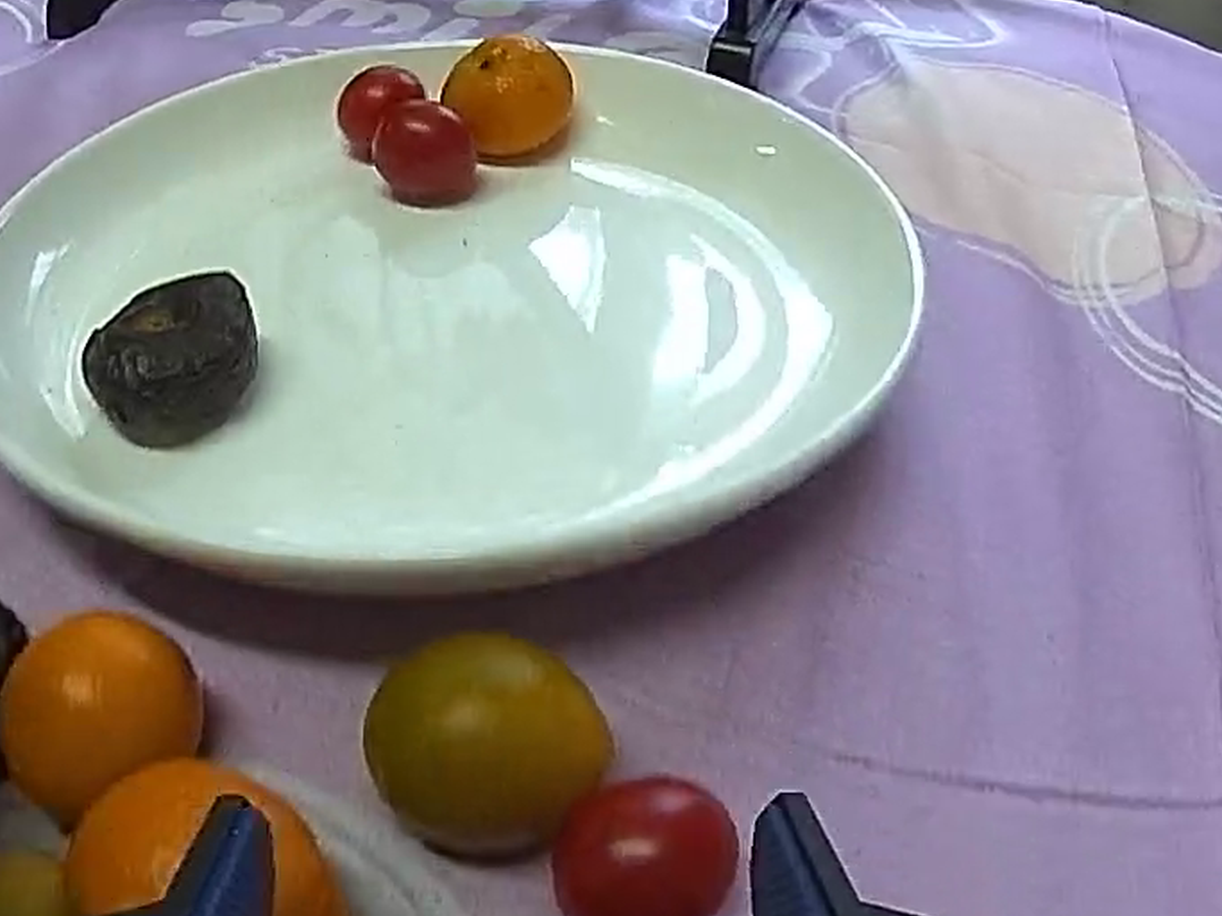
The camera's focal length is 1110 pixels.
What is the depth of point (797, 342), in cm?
27.6
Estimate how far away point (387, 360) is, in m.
0.280
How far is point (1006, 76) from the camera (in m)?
0.406
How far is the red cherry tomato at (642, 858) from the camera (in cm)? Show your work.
Real size ≈ 3.0 cm
Opposite edges: (557, 894), (732, 821)
Size in the image = √((732 - 557)² + (894 - 821)²) = 190 px
Depth = focal length · real size / size in the image = 1110 · 3.0 / 190 = 17.5 cm
